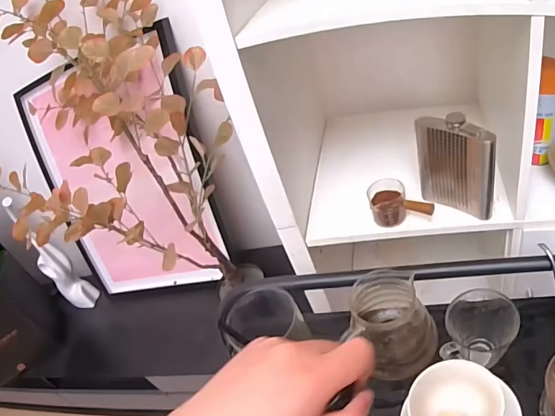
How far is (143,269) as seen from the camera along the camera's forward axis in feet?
4.562

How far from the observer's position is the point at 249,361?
257 mm

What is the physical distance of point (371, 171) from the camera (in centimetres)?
84.5

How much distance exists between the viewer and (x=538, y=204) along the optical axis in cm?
63.1

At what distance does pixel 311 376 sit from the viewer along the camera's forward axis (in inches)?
9.36

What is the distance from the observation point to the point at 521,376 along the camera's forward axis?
0.459 m

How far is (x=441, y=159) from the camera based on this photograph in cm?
62.8

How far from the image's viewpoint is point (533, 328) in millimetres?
506
